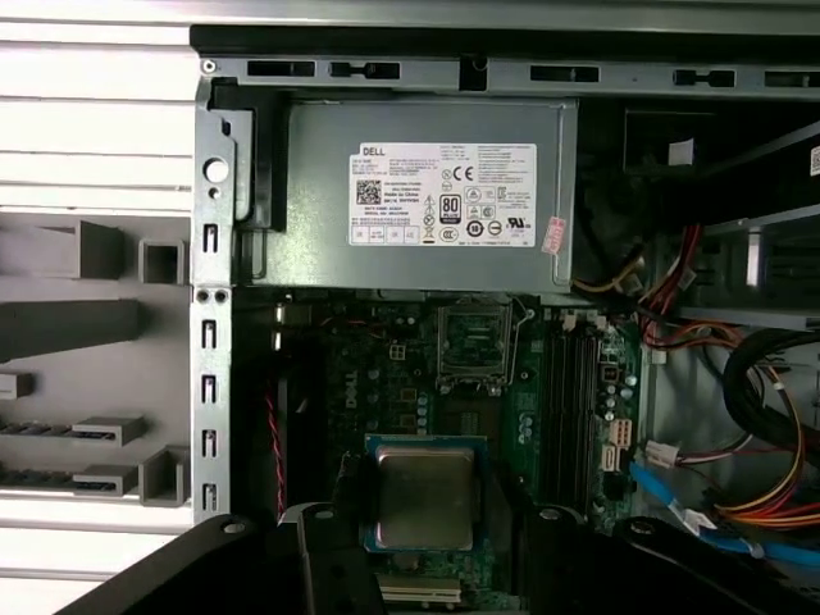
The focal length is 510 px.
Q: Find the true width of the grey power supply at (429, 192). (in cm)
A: About 7.8 cm.
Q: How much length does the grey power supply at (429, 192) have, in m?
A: About 0.118 m.
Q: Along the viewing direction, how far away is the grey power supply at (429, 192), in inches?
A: About 8.3 in.
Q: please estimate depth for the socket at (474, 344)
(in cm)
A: About 35.4 cm.
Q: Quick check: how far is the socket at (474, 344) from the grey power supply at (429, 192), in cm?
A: About 16.4 cm.
